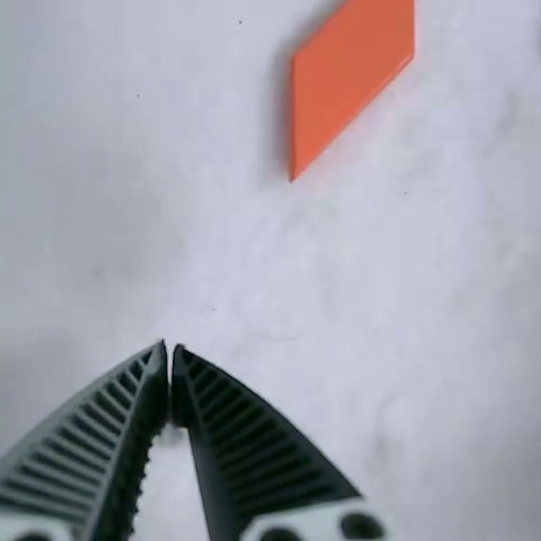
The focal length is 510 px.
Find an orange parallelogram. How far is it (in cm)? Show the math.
Location: (351, 82)
Edge pixels: (302, 41), (367, 104)
Apparent size = √((367 - 302)² + (104 - 41)²) = 91 px
Real size ≈ 2.6 cm
Distance from the camera = focal length · real size / apparent size = 510 · 2.6 / 91 = 14.6 cm
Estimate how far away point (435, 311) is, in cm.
15.3
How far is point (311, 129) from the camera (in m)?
0.14
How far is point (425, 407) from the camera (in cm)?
15.4
